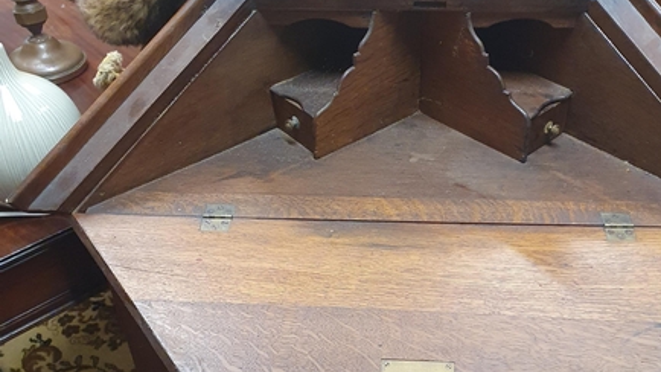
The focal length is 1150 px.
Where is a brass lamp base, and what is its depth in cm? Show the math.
Pixel: (49, 58)
Edge pixels: (12, 52), (86, 64)
Size in pixels = sqrt((86 - 12)**2 + (64 - 52)**2) = 75 px
Physical size ~ 10.5 cm
Distance = focal length * physical size / size in pixels = 1150 * 10.5 / 75 = 161.0 cm
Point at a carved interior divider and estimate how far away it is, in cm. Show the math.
Pixel: (354, 89)
Edge pixels: (290, 134), (418, 44)
Size in pixels = sqrt((418 - 290)**2 + (134 - 44)**2) = 156 px
Physical size ~ 19.1 cm
Distance = focal length * physical size / size in pixels = 1150 * 19.1 / 156 = 140.8 cm
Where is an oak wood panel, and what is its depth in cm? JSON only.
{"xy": [425, 183], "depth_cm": 136.1}
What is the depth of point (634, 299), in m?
1.206
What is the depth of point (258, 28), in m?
1.365
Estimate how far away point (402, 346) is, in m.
1.169
